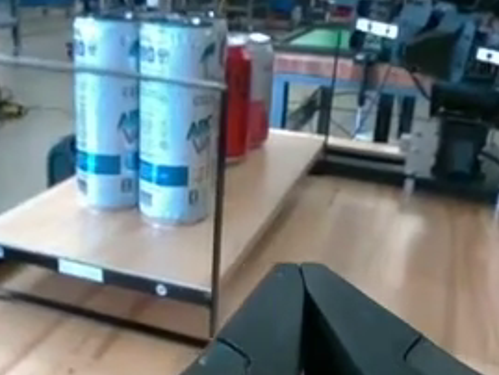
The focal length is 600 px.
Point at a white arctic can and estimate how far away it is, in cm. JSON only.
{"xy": [182, 51], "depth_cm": 43.9}
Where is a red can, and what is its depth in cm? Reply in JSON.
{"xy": [245, 77], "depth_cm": 63.2}
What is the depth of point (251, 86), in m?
0.65
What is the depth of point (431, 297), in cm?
49.1
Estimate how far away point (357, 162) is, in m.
0.77
